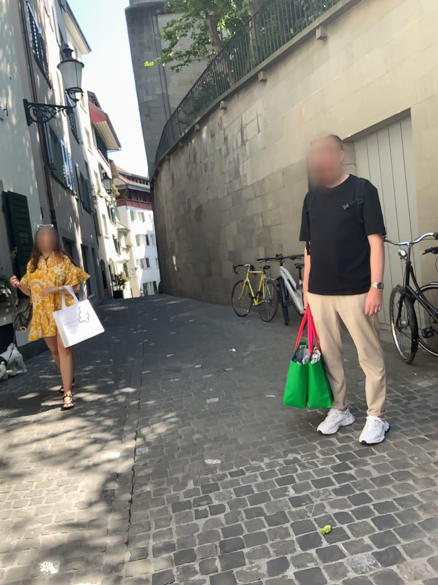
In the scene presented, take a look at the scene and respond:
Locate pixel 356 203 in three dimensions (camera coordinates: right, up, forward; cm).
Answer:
(80, 51, 288)

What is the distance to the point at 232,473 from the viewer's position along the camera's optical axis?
281 cm

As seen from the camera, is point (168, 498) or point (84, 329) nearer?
point (168, 498)

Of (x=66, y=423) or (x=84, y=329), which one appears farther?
(x=84, y=329)

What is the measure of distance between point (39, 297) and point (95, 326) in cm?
62

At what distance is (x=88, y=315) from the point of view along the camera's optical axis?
4969 millimetres

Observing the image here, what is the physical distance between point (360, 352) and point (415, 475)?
767 millimetres

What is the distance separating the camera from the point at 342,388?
10.6 ft

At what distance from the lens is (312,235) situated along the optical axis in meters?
3.06

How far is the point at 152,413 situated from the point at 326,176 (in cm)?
240

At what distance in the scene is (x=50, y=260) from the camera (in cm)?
471

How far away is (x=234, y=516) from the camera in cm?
236

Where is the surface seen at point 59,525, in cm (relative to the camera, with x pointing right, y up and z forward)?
(-81, -119, 248)

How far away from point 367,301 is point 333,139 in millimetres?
1016

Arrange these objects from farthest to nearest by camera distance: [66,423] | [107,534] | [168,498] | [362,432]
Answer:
[66,423] > [362,432] > [168,498] > [107,534]

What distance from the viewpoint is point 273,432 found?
3328 mm

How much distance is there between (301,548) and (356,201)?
6.10ft

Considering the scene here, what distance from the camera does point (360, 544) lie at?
202 cm

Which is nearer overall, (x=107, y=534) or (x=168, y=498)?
(x=107, y=534)

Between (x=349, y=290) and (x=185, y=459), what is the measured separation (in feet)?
4.81

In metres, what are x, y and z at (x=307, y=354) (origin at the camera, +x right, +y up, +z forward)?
(0.58, -0.42, 3.24)

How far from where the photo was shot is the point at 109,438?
143 inches

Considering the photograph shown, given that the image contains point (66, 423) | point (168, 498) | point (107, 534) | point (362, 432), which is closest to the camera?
point (107, 534)
